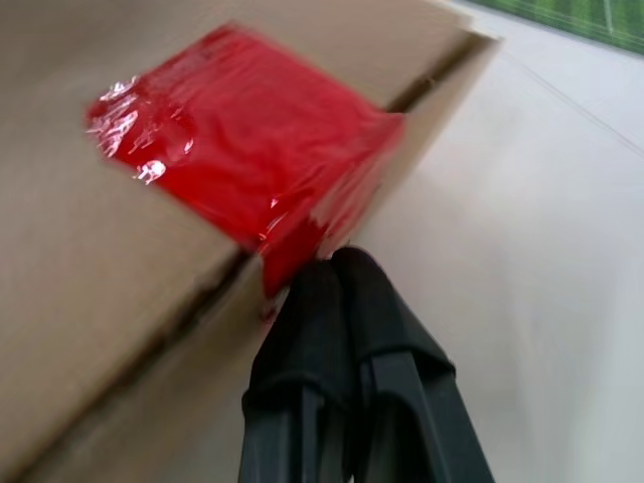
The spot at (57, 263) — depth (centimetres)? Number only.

6.4

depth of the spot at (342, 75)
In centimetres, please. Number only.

8.2

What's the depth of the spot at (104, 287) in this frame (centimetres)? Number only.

6.3

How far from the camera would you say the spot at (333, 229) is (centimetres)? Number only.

9.1

